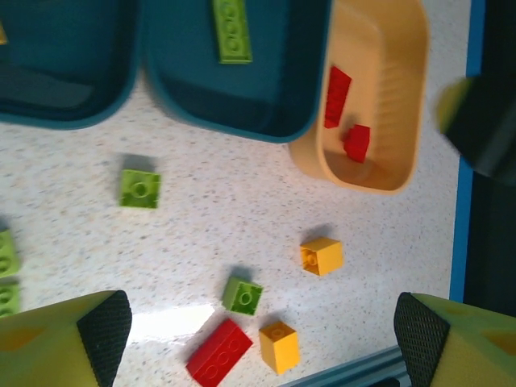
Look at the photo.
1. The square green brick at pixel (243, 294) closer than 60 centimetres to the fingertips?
yep
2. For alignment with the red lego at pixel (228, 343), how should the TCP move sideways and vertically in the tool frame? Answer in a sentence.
Move 3.4 centimetres to the left and 20.5 centimetres down to align with the red lego at pixel (228, 343).
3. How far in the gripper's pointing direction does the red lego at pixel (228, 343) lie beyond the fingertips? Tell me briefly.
About 14.4 centimetres.
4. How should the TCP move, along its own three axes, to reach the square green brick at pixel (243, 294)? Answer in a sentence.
In the gripper's own frame, the offset from the fingertips to the square green brick at pixel (243, 294) is 2.0 centimetres to the left, 17.1 centimetres down and 17.7 centimetres forward.
